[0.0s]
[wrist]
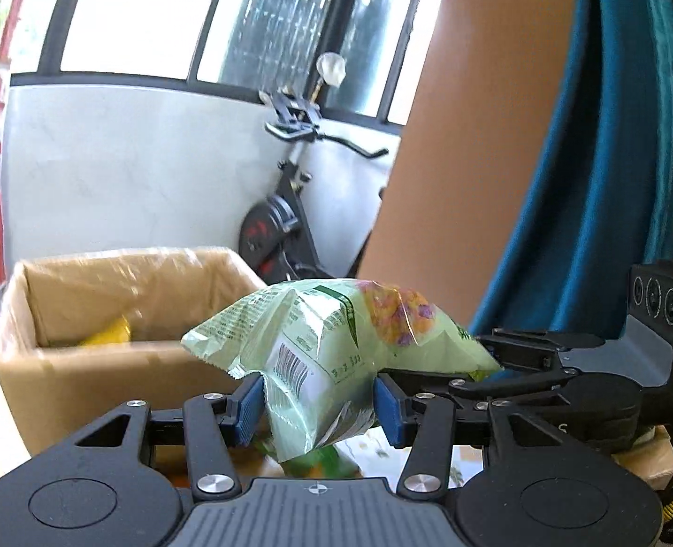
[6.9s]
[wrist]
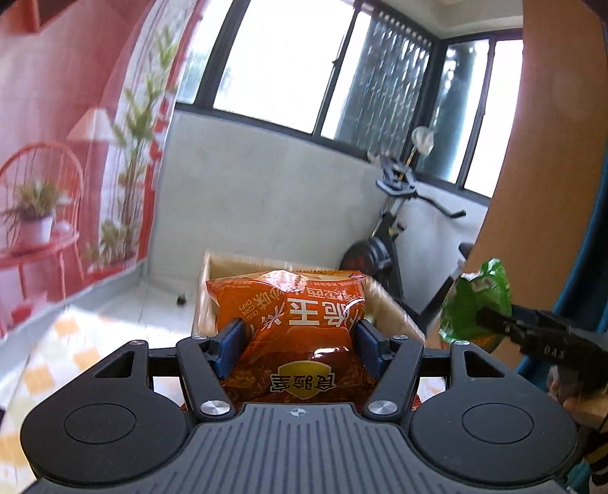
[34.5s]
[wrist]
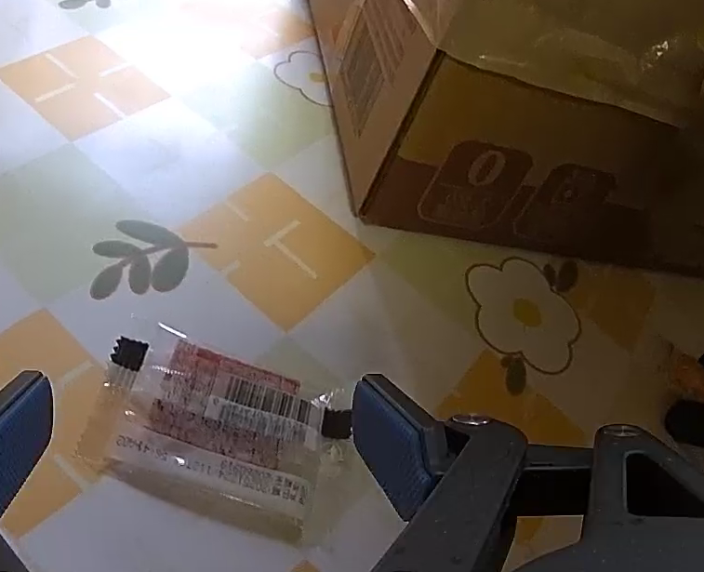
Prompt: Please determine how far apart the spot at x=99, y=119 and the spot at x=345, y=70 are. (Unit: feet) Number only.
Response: 0.4

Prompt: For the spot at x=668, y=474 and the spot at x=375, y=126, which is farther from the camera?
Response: spot at x=375, y=126

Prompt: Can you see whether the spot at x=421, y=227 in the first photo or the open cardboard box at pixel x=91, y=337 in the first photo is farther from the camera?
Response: spot at x=421, y=227 in the first photo

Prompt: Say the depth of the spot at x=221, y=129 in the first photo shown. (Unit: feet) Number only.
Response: 5.2

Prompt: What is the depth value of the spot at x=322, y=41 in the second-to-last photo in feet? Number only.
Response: 4.9

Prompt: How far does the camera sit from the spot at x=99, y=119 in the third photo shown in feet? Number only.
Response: 0.8

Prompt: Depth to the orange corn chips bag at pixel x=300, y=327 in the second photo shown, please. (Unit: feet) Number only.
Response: 0.4

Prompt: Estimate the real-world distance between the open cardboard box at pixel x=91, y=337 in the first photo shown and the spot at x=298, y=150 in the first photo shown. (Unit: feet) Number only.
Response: 4.1

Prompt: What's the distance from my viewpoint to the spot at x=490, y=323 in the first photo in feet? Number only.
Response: 1.8

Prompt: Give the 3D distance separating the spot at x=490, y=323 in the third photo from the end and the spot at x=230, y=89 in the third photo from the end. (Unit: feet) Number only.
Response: 5.6

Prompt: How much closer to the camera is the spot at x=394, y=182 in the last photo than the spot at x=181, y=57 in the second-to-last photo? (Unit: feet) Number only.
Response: 2.5

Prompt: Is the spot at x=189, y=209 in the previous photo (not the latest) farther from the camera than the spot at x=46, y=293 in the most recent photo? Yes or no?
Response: Yes

